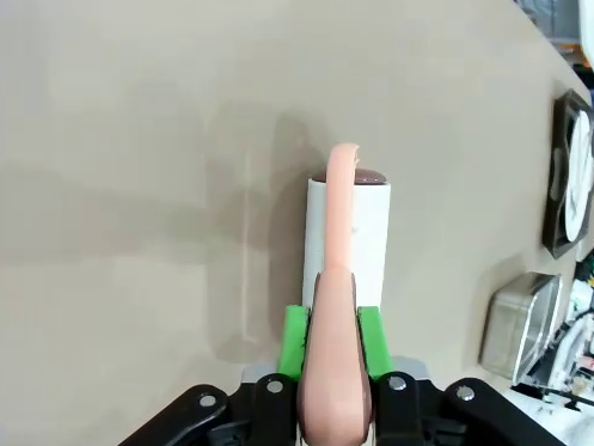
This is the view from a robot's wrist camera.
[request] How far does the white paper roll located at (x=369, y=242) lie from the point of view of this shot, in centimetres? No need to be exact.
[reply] Close to 21 cm.
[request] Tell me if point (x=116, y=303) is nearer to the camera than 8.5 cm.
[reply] no
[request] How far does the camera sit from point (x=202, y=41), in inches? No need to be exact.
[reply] I'd say 7 in.
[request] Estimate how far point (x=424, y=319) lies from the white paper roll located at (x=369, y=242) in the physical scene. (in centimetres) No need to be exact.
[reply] Close to 20 cm.
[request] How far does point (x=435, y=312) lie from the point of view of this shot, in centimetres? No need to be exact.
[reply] 39 cm or so.
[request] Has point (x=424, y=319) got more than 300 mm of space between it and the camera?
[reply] yes
